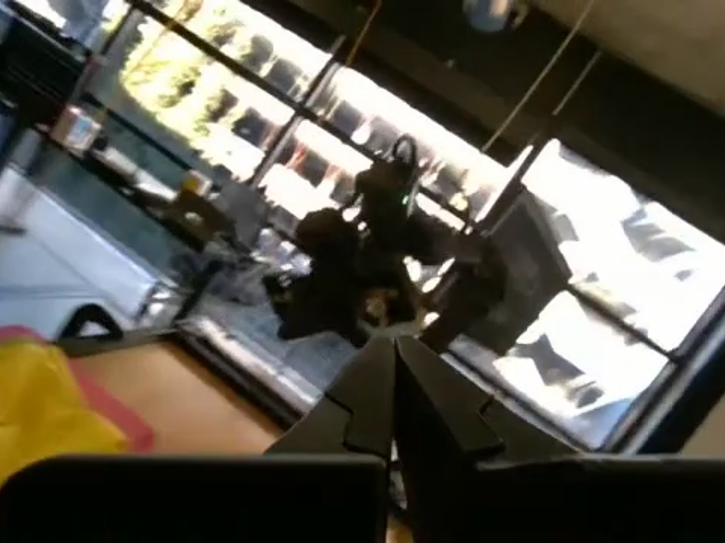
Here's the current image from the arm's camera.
From where the picture was taken, the spot at pixel 704,138 is about 3.1 metres away.
Looking through the camera, the spot at pixel 546,122 is about 3.3 metres away.
The z-distance from the camera to the spot at pixel 598,406 is 3.4 metres.
Depth-wise, of the spot at pixel 721,23 and the spot at pixel 354,26, the nearer is the spot at pixel 721,23.
From where the picture was taken, the spot at pixel 626,82 is about 3.2 metres away.
